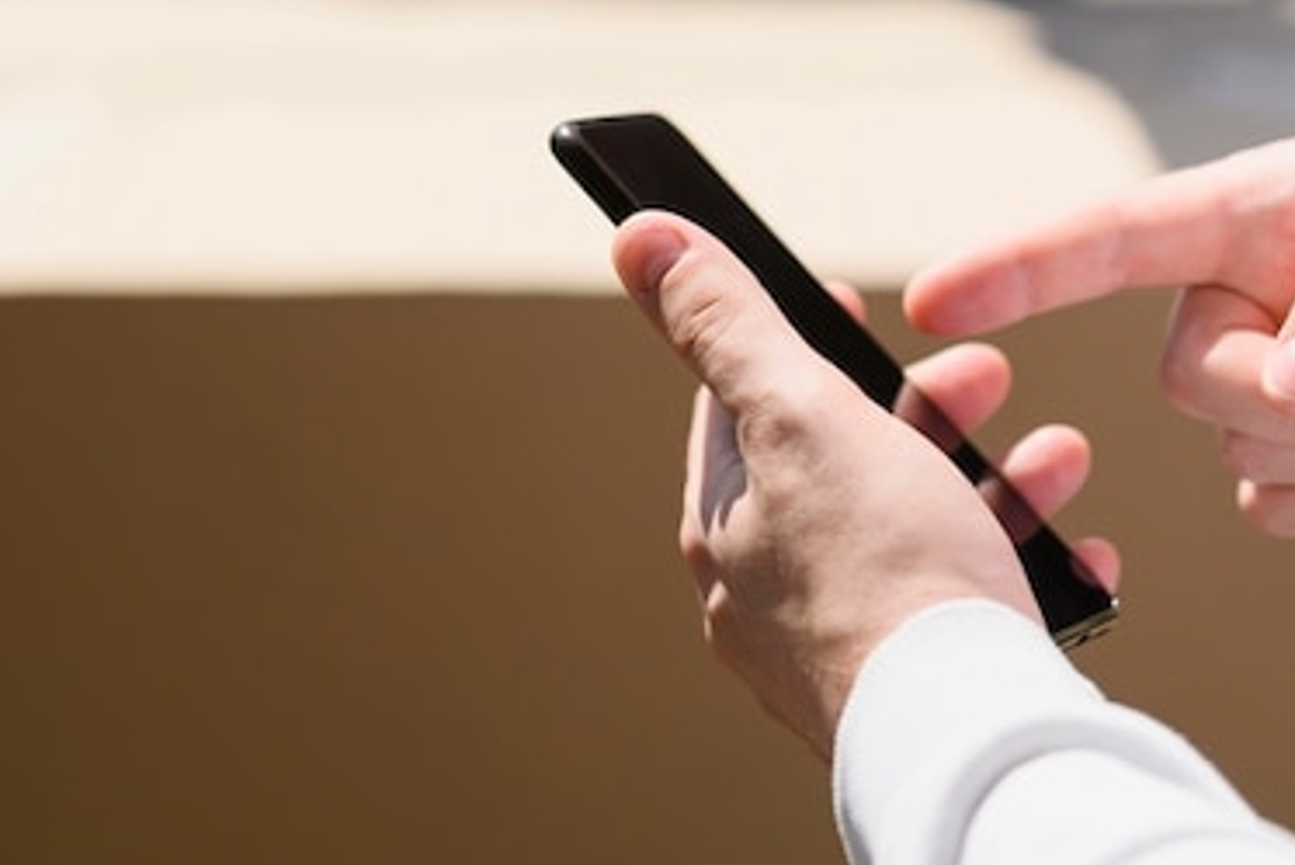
How long is the black smartphone please (centimeters)? Roughly is fine.
Answer: 14 cm.
What is the distance between the camera and the black smartphone (centimeters)? Roughly is fine.
Answer: 98 cm.
